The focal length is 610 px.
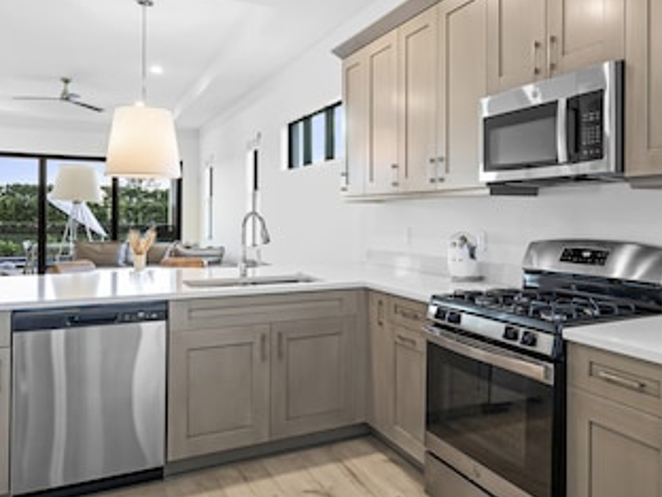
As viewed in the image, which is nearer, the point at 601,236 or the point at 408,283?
the point at 601,236

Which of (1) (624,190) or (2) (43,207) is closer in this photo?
(1) (624,190)

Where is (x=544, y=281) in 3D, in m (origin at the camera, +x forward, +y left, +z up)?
(2.61, -0.95, -0.14)

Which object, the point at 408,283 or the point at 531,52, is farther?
the point at 408,283

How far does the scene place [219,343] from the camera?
9.93 ft

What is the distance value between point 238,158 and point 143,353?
5.35m

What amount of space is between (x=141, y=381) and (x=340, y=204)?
7.57ft

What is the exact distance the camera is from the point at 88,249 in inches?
311

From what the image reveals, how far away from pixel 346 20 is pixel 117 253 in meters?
4.76

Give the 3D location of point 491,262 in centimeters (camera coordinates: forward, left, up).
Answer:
(309, -84, -7)

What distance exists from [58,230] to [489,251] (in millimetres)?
8408

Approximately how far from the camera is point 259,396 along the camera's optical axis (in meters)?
3.12

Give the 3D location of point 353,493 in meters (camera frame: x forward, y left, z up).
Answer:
(2.77, -0.11, -1.09)

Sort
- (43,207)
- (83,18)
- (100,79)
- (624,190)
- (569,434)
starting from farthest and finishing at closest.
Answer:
(43,207), (100,79), (83,18), (624,190), (569,434)

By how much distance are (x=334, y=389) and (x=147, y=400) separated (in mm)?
939

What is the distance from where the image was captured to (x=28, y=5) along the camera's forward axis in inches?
188

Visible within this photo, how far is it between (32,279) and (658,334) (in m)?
3.04

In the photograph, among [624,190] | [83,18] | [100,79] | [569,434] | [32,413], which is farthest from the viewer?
[100,79]

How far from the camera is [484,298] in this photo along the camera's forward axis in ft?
7.95

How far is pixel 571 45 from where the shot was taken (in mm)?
2140

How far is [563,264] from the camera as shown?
2.51 meters

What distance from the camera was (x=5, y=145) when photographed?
31.1ft

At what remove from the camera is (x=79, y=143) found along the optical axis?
9861 mm
